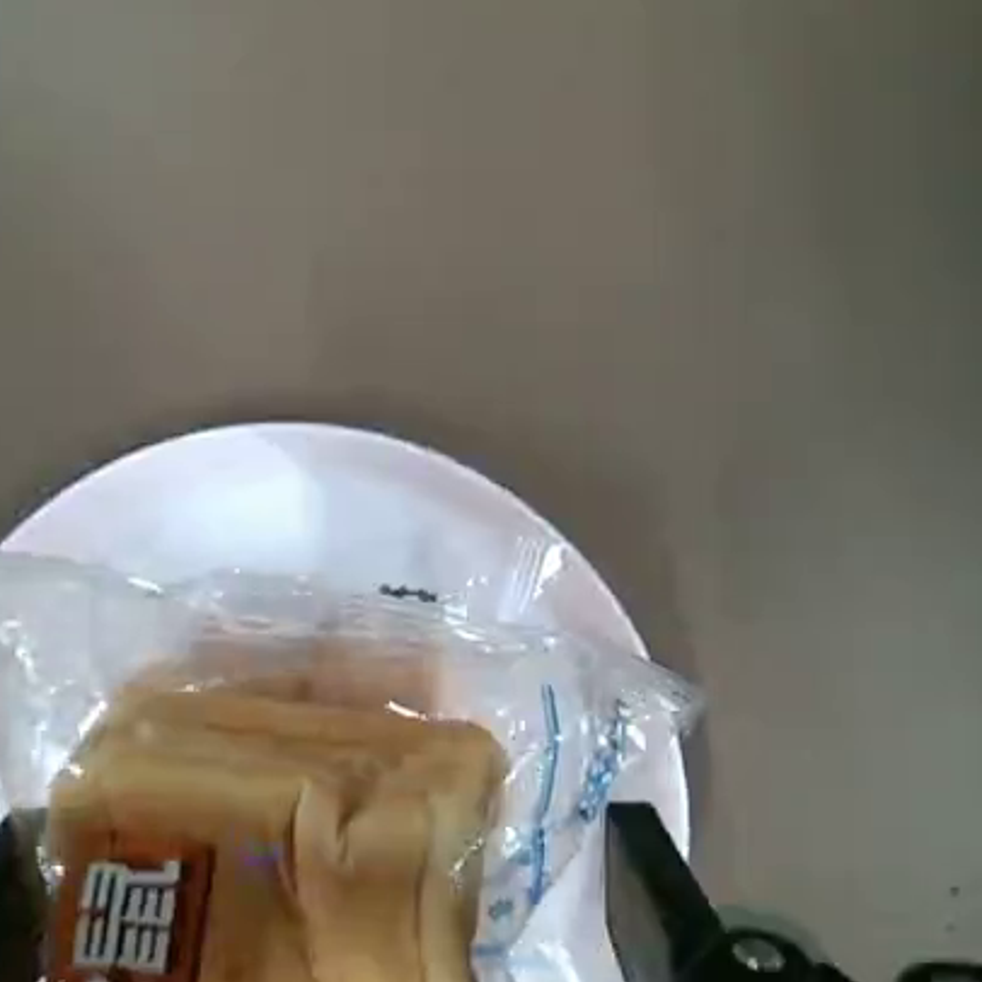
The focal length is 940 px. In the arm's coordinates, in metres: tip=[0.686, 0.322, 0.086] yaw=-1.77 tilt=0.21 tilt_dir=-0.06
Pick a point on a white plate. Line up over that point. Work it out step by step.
White plate: pixel (359, 509)
Going straight down, the gripper lands at: (340, 811)
Offset right in the image ~ -0.002 m
Offset up in the image ~ 0.056 m
Image right, in the arm's axes = (cos(yaw), sin(yaw)) = (cos(-1.77), sin(-1.77)) = (-0.198, -0.980)
Image up, in the arm's axes = (-sin(yaw), cos(yaw)) = (0.980, -0.198)
Move = offset right * image right + offset up * image up = -0.002 * (-0.198, -0.980) + 0.056 * (0.980, -0.198) = (0.055, -0.009) m
New position = tip + move = (0.686, 0.322) + (0.055, -0.009) = (0.741, 0.313) m
Length of the move = sqrt(0.055**2 + (-0.009)**2) = 0.056 m
Lined up already (within 0.02 m)? 0.056 >= 0.02, so no
